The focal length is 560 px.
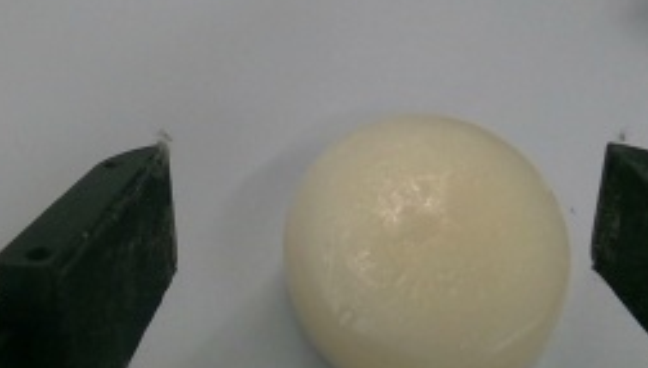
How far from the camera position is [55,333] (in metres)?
0.07

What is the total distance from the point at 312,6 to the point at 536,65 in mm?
84

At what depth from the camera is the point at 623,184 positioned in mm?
88

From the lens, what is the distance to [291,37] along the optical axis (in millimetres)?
196

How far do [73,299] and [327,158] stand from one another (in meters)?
0.08

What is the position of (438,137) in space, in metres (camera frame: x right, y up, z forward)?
(0.028, 0.012, 0.138)

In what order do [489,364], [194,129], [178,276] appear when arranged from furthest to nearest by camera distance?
[194,129] > [178,276] > [489,364]

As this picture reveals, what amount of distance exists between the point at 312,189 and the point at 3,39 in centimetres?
13.2

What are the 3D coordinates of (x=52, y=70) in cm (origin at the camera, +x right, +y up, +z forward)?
(-9.1, 3.8, 18.4)

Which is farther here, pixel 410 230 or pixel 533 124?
pixel 533 124

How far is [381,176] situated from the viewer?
131 mm

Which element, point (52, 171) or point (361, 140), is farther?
point (52, 171)

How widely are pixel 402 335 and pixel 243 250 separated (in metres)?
0.06

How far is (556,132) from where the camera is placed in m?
0.18

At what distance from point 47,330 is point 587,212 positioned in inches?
6.06

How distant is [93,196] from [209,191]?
8.6cm

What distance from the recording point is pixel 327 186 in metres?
0.13

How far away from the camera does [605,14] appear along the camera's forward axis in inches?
8.26

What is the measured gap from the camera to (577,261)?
0.16 meters

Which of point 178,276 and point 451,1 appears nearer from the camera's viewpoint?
point 178,276

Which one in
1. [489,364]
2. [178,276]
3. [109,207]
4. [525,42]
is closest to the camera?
[109,207]

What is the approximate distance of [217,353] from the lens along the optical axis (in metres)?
0.15

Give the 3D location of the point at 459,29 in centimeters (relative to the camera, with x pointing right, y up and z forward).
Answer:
(5.0, 5.7, 20.2)
